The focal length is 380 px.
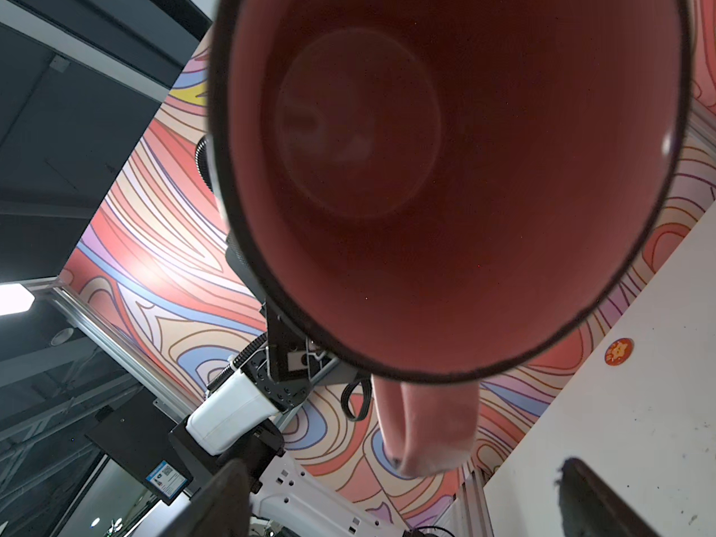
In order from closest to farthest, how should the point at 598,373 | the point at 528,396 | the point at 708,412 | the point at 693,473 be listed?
the point at 693,473 < the point at 708,412 < the point at 598,373 < the point at 528,396

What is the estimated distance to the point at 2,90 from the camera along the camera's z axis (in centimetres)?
241.0

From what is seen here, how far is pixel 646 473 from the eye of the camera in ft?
1.29

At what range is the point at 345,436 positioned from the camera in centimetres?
79.2

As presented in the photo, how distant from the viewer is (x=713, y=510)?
1.029 feet

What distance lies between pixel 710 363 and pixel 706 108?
46.3cm

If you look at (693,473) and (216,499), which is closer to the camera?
(216,499)

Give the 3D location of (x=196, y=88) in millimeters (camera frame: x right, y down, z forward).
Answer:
(-318, -338, 792)

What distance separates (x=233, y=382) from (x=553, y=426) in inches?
20.42

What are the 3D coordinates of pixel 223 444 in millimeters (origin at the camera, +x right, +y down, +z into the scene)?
(-143, 179, 433)

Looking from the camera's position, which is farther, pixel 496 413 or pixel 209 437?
pixel 496 413

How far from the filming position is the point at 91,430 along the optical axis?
0.86m

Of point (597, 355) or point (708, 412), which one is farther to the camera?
point (597, 355)

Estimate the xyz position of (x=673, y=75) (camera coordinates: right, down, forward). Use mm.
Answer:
(57, -33, 62)

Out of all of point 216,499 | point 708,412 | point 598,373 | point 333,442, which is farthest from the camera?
point 333,442

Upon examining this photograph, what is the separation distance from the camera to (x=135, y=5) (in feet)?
8.04

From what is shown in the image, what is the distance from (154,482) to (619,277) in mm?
983

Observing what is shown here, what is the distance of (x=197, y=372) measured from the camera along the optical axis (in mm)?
843

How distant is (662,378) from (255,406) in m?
0.50

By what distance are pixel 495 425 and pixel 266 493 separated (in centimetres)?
46.5

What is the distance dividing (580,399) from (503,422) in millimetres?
184

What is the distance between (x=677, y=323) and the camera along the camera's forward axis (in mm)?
487

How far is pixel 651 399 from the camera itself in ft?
1.47
